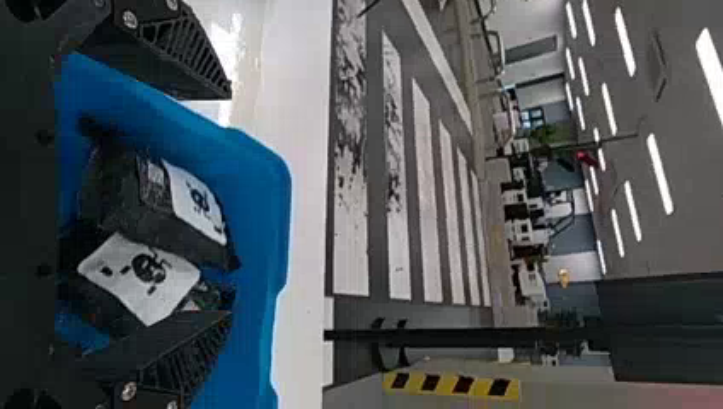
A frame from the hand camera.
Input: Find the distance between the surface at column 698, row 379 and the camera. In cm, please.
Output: 113.9
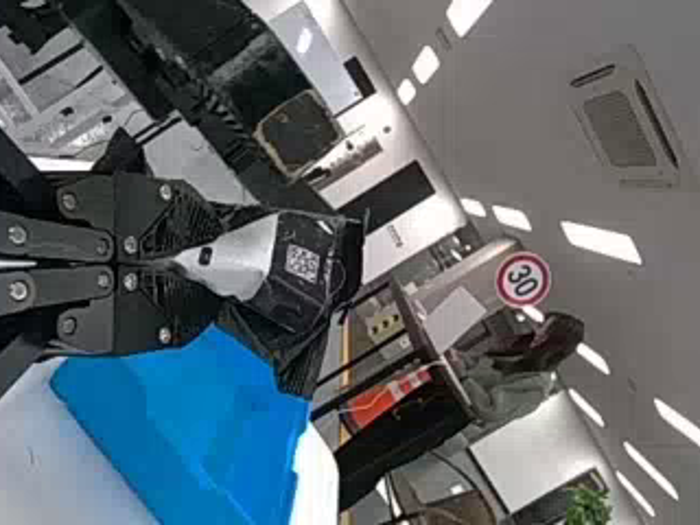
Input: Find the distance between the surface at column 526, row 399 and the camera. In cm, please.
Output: 231.9
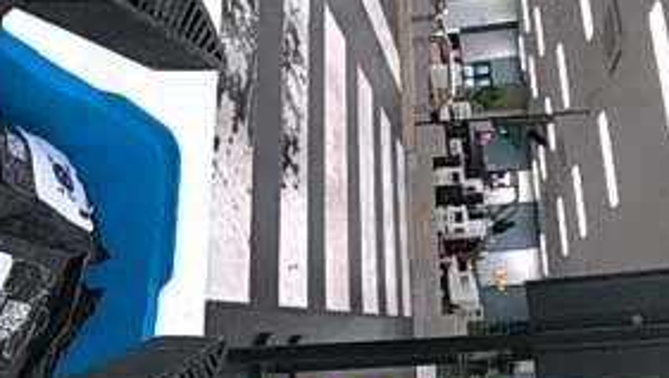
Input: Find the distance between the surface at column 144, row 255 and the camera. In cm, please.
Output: 41.6
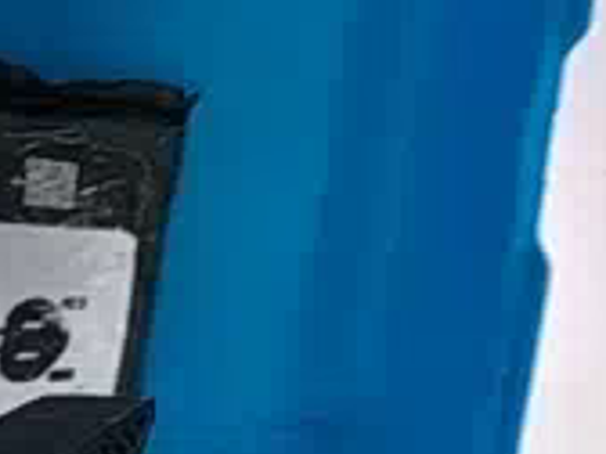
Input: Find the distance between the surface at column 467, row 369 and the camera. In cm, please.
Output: 29.7
